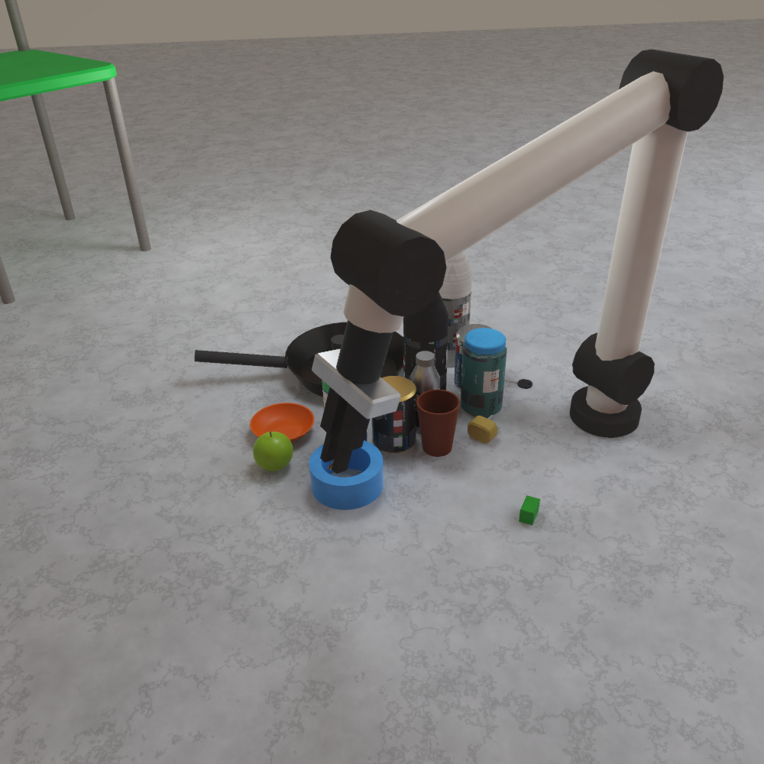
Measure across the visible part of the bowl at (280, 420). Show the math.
True size ≈ 10.6 cm
Endpoints: (253, 417), (312, 425)
Size in pixels = √((312 − 253)² + (425 − 417)²) = 60 px
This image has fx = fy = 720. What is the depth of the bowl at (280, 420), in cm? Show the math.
Distance from the camera = focal length × true size / size in pixels = 720 × 10.6 / 60 = 127.2 cm
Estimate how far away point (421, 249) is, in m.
0.751
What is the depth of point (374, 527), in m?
1.056
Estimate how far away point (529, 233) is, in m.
1.968
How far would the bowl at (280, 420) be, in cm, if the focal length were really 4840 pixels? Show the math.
Distance from the camera = focal length × true size / size in pixels = 4840 × 10.6 / 60 = 855.1 cm
